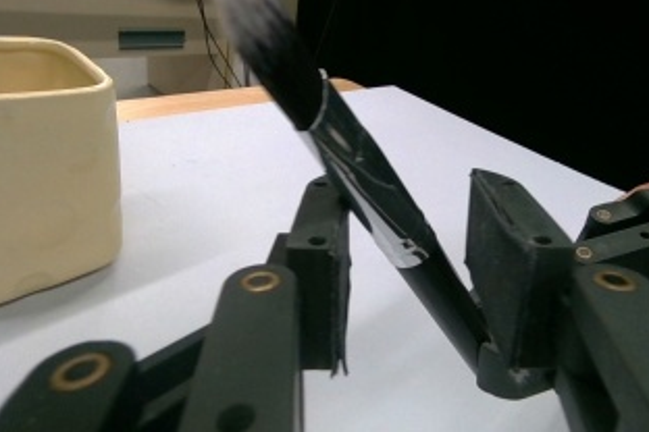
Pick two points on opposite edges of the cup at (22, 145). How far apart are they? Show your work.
Real size ~ 13.2 cm
Endpoints: (22, 38), (22, 295)
Apparent size = 295 - 38 = 257 px
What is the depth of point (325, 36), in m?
1.521
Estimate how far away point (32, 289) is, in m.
0.220
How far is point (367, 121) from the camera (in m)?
0.542
